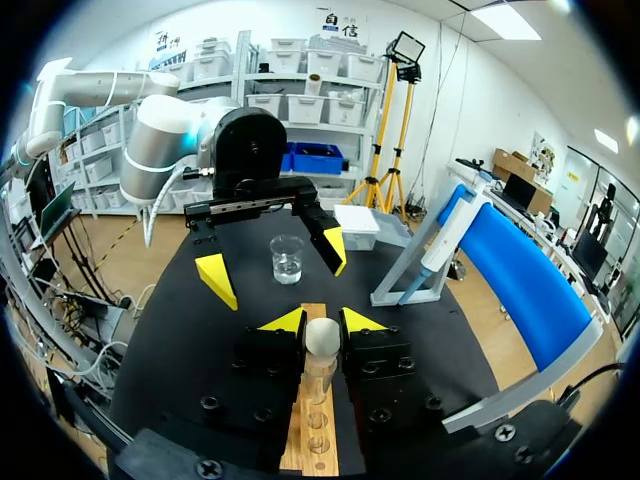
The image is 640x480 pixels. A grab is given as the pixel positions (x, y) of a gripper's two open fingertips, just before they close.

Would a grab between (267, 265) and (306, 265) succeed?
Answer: Yes

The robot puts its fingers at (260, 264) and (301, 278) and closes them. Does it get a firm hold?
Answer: No

